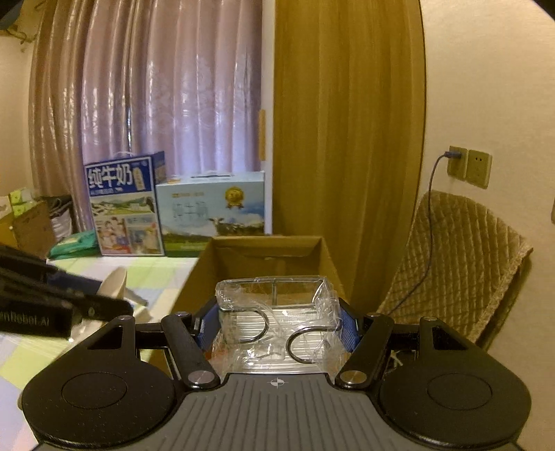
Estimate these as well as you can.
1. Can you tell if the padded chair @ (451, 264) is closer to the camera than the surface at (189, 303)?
No.
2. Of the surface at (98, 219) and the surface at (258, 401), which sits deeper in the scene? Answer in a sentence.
The surface at (98, 219) is further.
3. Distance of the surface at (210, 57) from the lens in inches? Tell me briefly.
Somewhere near 47.8 inches.
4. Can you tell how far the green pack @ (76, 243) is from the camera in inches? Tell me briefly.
Somewhere near 24.4 inches.
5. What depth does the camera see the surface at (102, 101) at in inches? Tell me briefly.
47.3 inches or so.
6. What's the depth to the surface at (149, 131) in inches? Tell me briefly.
Looks like 53.1 inches.
